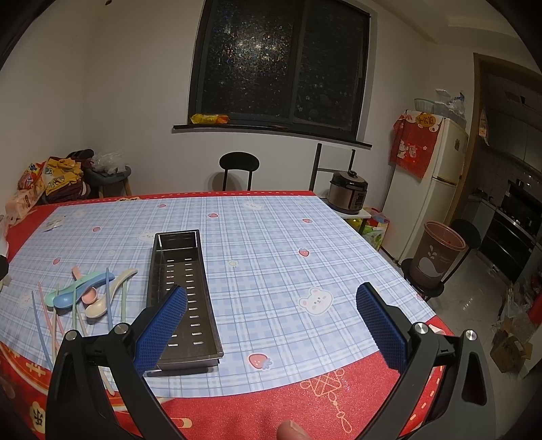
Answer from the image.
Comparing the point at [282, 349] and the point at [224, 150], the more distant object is the point at [224, 150].
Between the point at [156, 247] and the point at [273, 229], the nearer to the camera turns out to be the point at [156, 247].
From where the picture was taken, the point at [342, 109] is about 1.533 m away.
